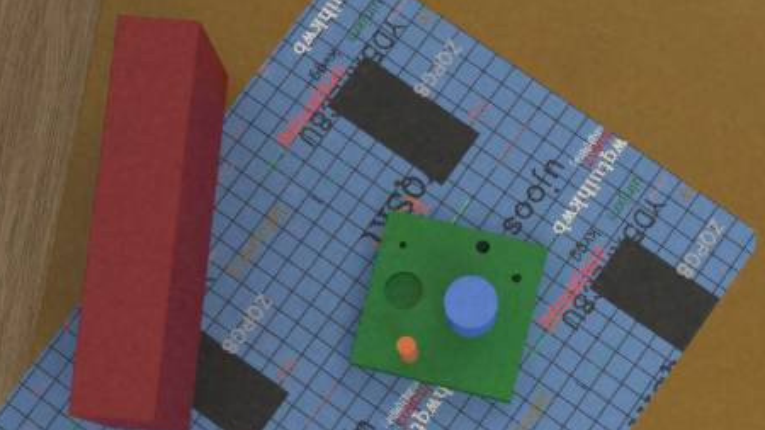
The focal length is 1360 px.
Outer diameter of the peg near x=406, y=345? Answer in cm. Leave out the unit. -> 1.0
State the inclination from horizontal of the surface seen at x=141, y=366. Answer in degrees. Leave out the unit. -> 0
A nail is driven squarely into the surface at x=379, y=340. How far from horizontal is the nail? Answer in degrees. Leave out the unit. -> 90
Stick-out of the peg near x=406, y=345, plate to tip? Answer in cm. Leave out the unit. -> 3.8
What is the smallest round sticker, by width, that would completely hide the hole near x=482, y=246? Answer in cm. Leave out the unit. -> 0.8
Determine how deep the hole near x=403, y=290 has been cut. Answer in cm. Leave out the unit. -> 0.8
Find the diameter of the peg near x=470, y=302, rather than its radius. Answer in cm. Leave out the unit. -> 2.9
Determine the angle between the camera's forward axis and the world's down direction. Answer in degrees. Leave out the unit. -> 14
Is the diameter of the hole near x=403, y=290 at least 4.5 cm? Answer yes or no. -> no
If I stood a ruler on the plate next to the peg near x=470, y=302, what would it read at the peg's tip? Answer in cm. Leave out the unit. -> 3.6
